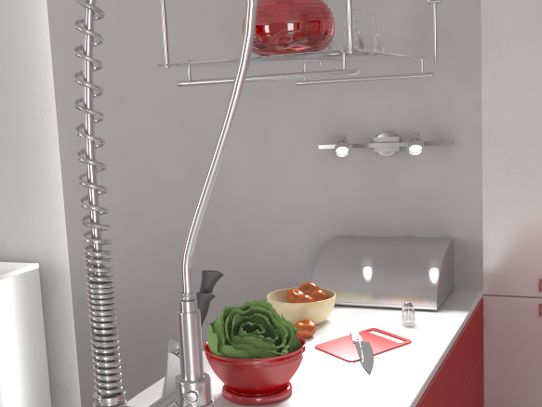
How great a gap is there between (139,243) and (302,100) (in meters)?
0.87

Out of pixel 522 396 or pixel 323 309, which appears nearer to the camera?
pixel 323 309

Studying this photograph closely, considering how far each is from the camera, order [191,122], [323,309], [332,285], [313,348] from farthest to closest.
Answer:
[191,122], [332,285], [323,309], [313,348]

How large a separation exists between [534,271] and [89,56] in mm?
2079

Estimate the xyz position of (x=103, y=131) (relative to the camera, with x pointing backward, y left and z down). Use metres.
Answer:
(-3.22, 0.66, -0.28)

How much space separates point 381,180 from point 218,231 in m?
0.65

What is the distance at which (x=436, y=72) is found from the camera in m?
2.72

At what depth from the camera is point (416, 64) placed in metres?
2.74

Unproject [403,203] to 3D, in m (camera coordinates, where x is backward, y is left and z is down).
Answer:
(-2.82, -0.45, 0.00)

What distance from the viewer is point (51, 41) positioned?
10.7ft

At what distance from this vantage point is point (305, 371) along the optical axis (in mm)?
2002

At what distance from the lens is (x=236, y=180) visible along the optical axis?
9.95 ft

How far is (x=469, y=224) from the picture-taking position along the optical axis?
2743mm

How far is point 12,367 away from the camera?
3429 mm

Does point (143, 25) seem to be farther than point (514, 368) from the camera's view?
Yes

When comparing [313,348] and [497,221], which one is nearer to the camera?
[313,348]

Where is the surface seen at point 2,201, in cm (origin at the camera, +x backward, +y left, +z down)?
(-372, 123, -1)

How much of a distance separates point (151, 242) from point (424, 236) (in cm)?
106

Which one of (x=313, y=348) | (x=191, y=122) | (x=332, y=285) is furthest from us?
(x=191, y=122)

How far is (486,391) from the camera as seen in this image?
9.17ft

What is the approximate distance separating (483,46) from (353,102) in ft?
1.48

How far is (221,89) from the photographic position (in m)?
3.01

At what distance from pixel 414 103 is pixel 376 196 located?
335 millimetres
